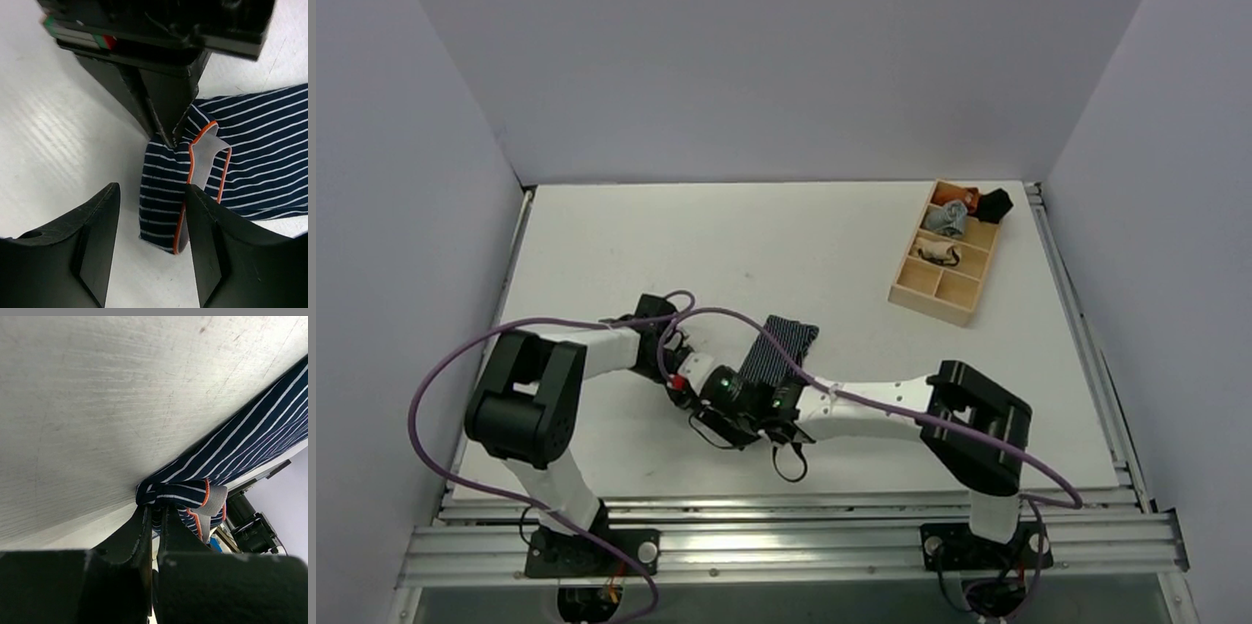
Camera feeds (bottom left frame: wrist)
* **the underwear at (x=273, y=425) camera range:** 12 cm
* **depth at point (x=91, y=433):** 7 cm
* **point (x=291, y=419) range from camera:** 12 cm
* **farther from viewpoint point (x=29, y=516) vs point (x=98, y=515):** point (x=98, y=515)
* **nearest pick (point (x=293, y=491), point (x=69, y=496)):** point (x=69, y=496)
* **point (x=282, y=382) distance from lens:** 11 cm
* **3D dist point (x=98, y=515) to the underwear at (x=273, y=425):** 10 cm
